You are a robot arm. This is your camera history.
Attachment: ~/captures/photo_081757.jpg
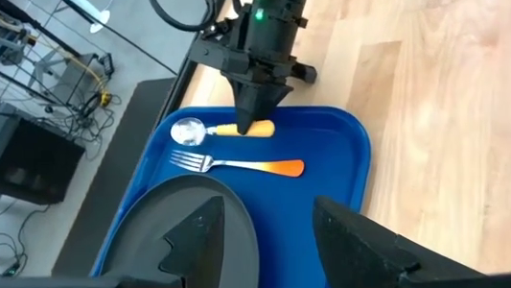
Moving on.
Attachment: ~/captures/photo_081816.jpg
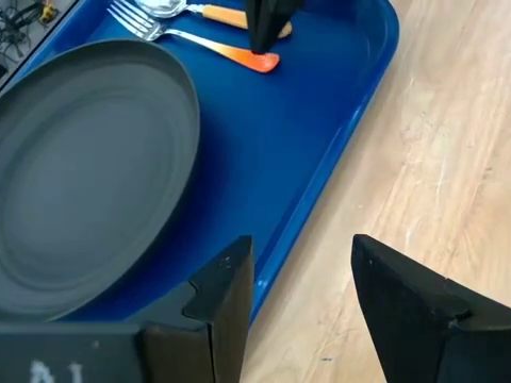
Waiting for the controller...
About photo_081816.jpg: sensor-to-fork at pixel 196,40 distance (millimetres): 338
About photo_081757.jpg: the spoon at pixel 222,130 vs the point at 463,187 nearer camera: point at 463,187
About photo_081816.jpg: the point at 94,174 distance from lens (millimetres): 311
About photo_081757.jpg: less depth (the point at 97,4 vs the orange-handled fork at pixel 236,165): orange-handled fork at pixel 236,165
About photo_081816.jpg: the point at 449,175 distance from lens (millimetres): 216
